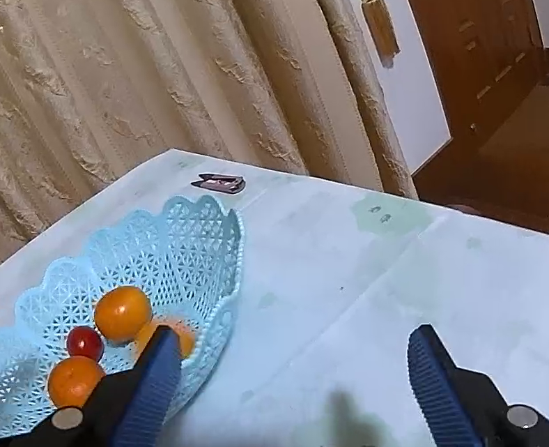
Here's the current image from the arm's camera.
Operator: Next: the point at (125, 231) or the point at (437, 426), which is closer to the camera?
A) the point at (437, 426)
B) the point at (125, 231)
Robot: A) the point at (437, 426)
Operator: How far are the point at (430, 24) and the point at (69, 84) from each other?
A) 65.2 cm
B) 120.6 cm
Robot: B) 120.6 cm
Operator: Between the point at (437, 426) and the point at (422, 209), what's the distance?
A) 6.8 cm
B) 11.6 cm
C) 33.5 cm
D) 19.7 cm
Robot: D) 19.7 cm
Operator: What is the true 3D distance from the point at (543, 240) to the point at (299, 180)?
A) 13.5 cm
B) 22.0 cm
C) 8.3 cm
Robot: B) 22.0 cm
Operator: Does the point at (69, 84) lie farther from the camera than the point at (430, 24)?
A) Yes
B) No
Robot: B) No
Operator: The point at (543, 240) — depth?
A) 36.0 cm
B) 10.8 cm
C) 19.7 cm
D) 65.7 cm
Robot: C) 19.7 cm
